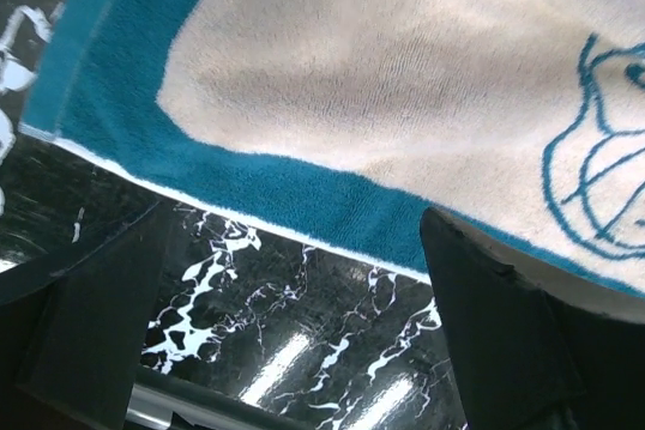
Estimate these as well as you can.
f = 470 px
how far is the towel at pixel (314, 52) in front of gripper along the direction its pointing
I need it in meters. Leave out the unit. 0.101
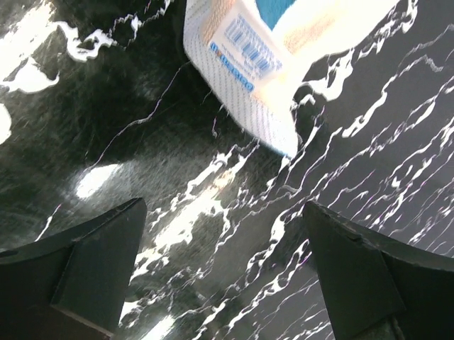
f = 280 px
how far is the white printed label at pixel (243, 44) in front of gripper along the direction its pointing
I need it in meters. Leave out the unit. 0.041
